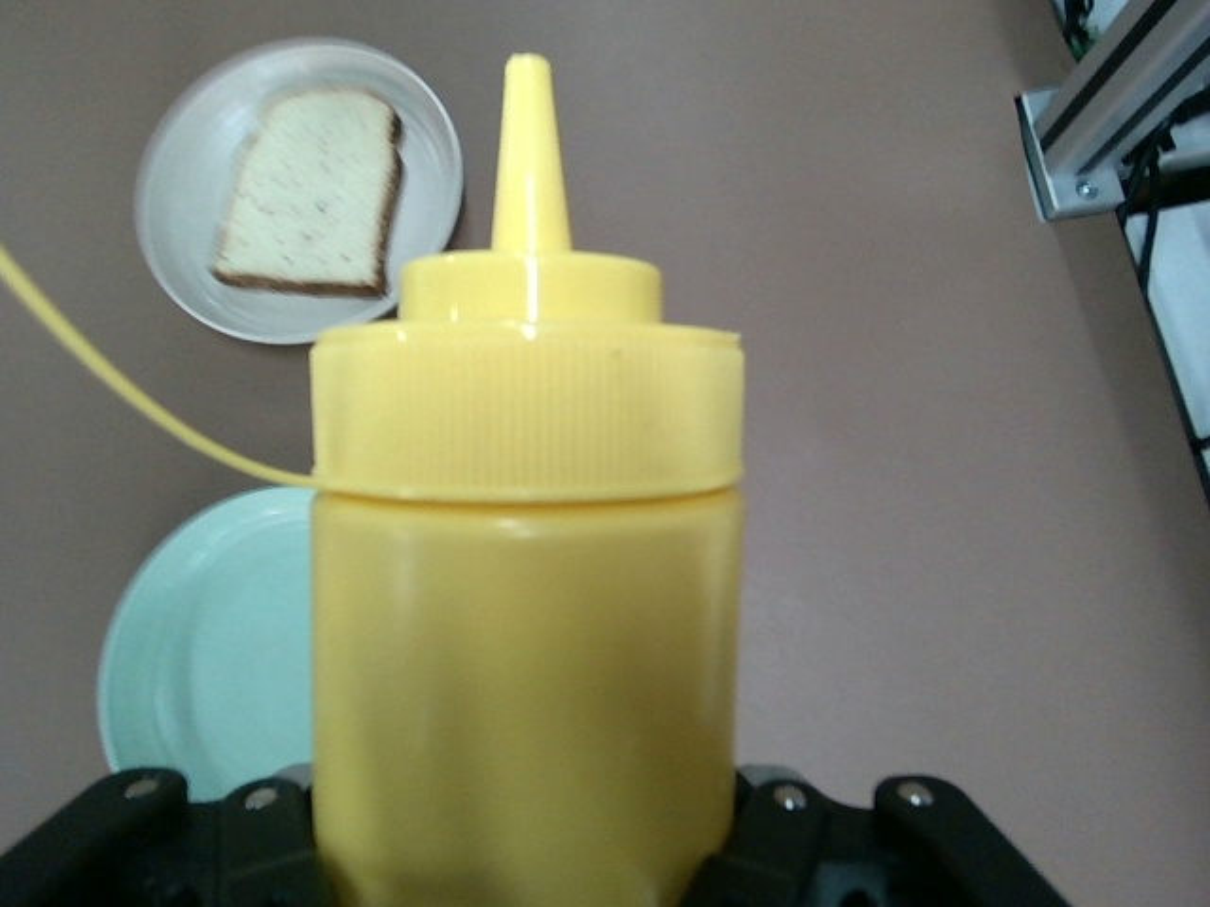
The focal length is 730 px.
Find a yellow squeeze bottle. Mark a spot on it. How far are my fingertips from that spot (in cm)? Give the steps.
Where the fingertips would meet: pixel (561, 723), depth: about 16.4 cm
Yellow squeeze bottle: pixel (526, 520), depth: about 7.9 cm
Forward = object depth - fingertip depth = 7.9 - 16.4 = -8.5 cm
Right of the fingertips: about 0.2 cm
Down from the fingertips: about -5.3 cm
Straight-line distance = sqrt(forward^2 + right^2 + down^2) = sqrt((-8.5)^2 + 0.2^2 + (-5.3)^2) = 10.0 cm
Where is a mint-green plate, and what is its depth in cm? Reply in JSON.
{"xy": [203, 684], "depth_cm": 39.8}
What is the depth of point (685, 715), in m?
0.09
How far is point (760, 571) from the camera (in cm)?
40.0
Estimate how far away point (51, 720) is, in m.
0.41
